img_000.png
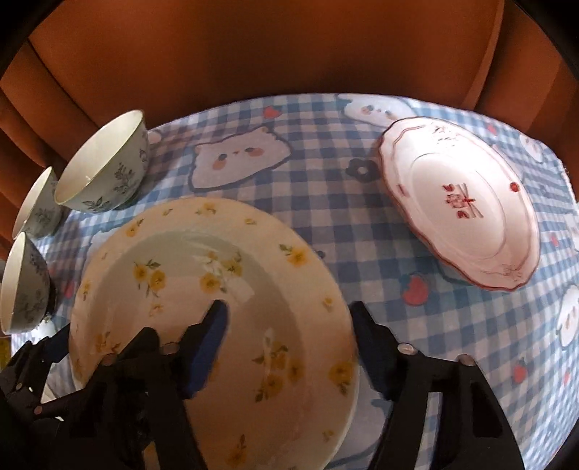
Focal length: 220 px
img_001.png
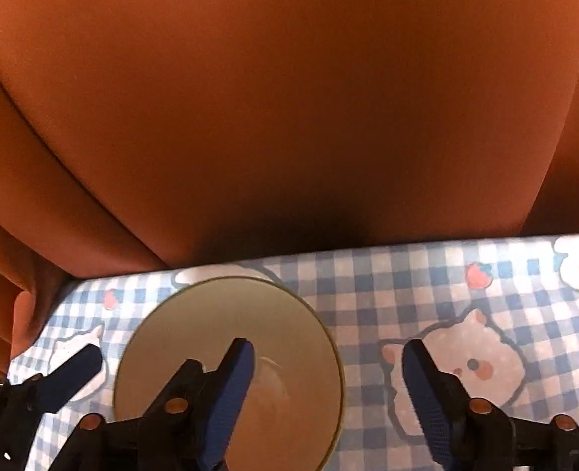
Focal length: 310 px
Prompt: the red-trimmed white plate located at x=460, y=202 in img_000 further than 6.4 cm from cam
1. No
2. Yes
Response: 2

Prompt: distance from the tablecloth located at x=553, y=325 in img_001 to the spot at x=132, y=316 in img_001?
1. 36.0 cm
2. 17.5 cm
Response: 1

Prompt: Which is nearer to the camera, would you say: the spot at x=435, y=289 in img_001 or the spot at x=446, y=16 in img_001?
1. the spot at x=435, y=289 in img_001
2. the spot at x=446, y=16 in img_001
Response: 2

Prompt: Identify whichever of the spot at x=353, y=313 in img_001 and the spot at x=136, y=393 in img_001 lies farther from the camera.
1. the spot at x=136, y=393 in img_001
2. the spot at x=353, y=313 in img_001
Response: 2

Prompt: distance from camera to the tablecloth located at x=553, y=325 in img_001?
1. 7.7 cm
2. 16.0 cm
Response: 2

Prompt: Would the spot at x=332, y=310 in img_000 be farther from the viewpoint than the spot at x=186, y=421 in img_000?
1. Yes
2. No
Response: 1

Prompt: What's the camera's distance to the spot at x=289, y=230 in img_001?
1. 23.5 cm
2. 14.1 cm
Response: 1

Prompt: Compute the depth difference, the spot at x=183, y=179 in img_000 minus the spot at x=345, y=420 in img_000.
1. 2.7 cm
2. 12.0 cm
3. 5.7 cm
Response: 2

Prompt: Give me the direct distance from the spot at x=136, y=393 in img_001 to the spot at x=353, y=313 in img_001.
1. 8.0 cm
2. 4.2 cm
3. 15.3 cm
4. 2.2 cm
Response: 3

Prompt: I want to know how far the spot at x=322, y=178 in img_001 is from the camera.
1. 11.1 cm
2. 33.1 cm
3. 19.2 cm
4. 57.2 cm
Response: 3

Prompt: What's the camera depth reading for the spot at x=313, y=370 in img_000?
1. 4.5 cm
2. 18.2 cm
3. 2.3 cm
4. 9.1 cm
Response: 4

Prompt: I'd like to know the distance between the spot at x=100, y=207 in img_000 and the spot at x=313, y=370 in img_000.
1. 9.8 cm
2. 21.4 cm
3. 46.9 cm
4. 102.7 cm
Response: 2

